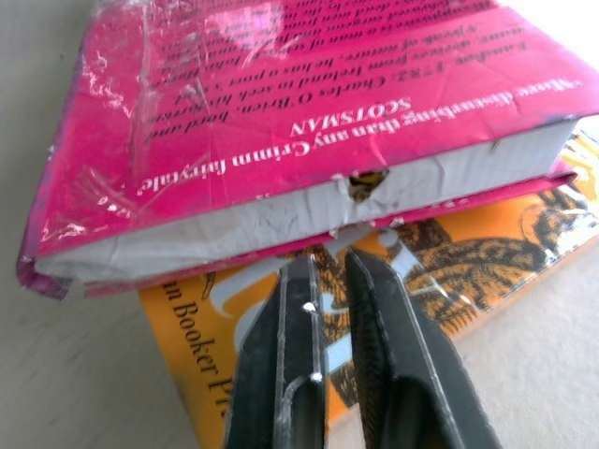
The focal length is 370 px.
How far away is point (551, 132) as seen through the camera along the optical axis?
0.313 feet

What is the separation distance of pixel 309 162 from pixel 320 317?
4.7cm

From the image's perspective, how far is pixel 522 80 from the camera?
0.335 ft

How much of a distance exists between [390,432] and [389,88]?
92 mm

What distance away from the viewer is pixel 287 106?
0.371ft

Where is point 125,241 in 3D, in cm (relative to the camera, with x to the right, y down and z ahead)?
(-4.5, 0.4, 9.9)

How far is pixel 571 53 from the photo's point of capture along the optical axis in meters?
0.106

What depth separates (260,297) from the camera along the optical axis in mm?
113

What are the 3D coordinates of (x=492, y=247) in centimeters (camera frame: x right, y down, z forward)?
(6.2, 0.7, 11.5)

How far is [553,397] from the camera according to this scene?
0.357ft

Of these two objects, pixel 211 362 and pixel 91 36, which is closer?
pixel 211 362

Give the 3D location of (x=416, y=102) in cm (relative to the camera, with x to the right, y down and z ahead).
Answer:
(3.4, -3.4, 10.3)

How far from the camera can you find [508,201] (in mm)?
123

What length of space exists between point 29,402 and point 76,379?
0.051 feet

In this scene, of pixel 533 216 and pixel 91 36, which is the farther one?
pixel 91 36

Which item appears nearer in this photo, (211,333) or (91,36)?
(211,333)

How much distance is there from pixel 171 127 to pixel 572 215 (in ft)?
0.430

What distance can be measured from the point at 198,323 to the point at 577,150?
0.144 m

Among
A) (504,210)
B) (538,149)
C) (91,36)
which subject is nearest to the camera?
(538,149)

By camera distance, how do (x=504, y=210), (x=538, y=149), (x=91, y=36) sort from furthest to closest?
(x=91, y=36)
(x=504, y=210)
(x=538, y=149)

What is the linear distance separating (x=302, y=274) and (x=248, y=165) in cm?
3.6

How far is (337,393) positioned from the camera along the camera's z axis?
100 mm

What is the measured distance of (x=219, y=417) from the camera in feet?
0.327
